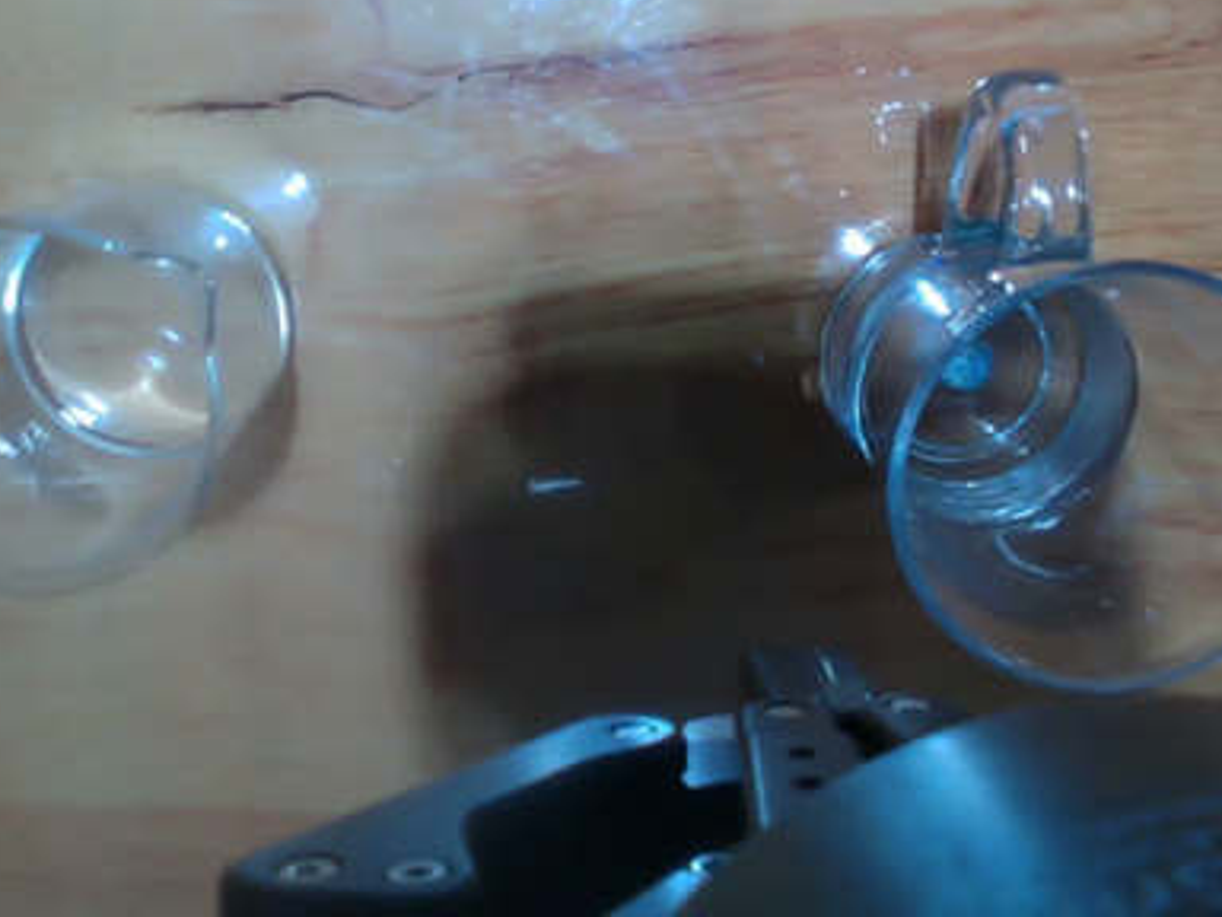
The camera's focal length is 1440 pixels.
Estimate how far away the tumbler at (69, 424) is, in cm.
43.0
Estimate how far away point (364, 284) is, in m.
0.42
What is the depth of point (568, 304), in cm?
41.9
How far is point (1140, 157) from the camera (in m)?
0.41
